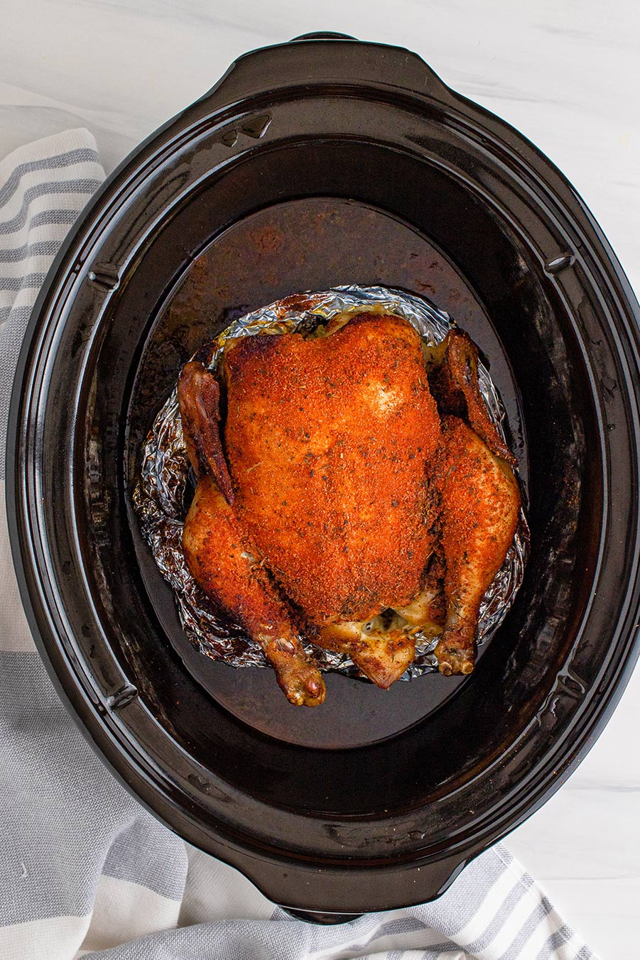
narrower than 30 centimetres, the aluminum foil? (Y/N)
Y

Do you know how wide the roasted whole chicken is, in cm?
Approximately 15.1 centimetres.

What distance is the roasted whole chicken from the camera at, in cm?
It's about 50.0 centimetres away.

